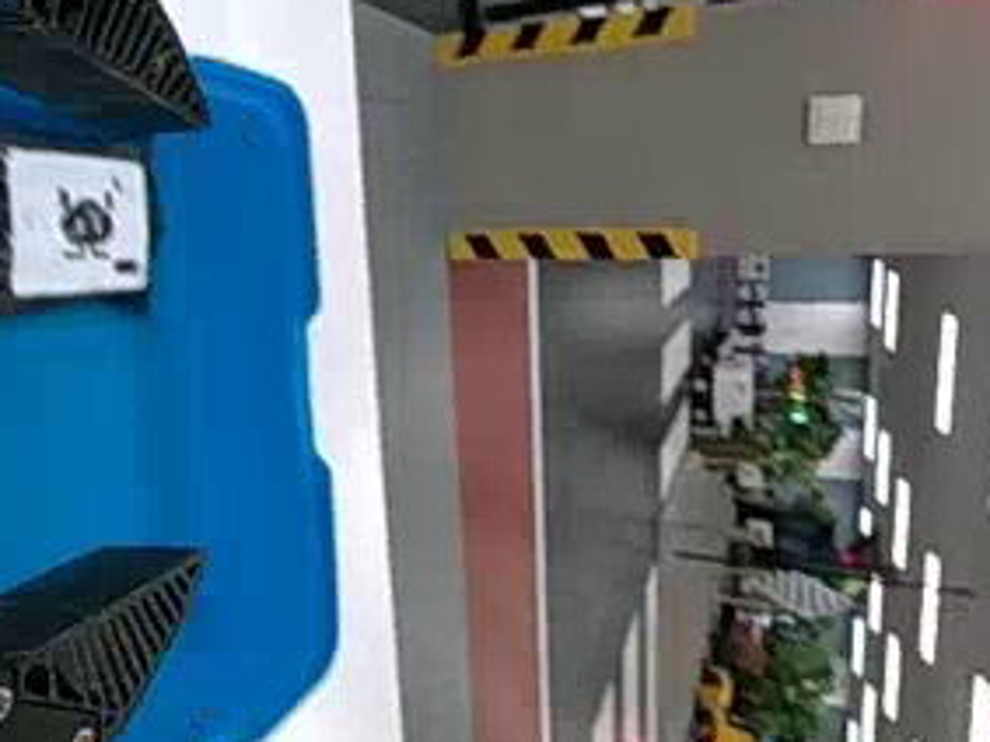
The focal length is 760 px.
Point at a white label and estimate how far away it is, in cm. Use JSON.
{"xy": [78, 194], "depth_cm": 30.7}
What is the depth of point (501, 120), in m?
2.40
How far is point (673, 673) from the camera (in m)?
7.83
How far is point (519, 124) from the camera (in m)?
2.38
